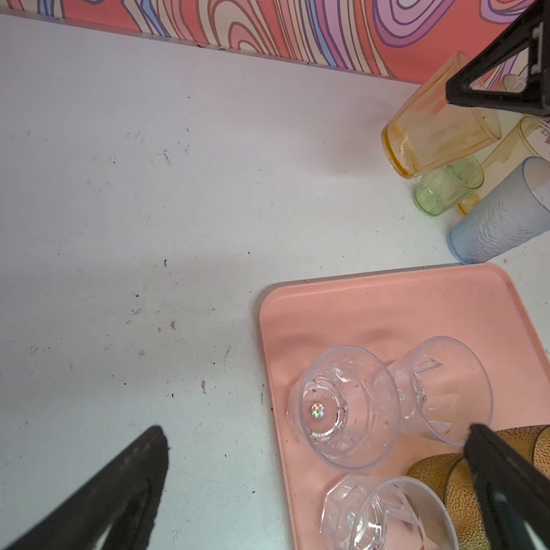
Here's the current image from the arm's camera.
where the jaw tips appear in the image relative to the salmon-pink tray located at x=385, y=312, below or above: below
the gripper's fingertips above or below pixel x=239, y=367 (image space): below
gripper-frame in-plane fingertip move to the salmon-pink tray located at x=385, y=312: 8.6 cm to the right, 12.7 cm down
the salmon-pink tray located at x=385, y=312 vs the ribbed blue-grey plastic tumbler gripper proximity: salmon-pink tray
